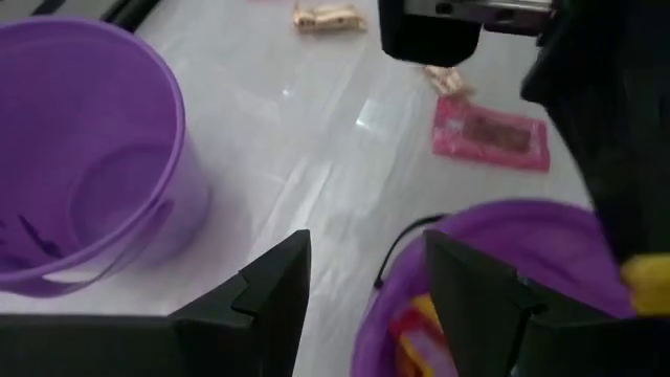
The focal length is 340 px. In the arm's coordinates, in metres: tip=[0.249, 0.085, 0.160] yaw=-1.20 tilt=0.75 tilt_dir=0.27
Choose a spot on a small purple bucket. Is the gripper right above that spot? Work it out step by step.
Small purple bucket: pixel (84, 157)
Going straight down, the gripper lands at: (333, 298)
Error right in the image: about -0.197 m
Error up in the image: about 0.101 m
Image right, in the arm's axes = (cos(yaw), sin(yaw)) = (cos(-1.20), sin(-1.20)) = (0.362, -0.932)
Image up, in the arm's axes = (-sin(yaw), cos(yaw)) = (0.932, 0.362)
Move = error right * image right + error up * image up = -0.197 * (0.362, -0.932) + 0.101 * (0.932, 0.362) = (0.023, 0.220) m
Goal = tip + move = (0.249, 0.085) + (0.023, 0.220) = (0.272, 0.305) m
Distance to move = sqrt(0.023^2 + 0.220^2) = 0.221 m
Lined up (within 0.02 m)? 0.221 >= 0.02, so no
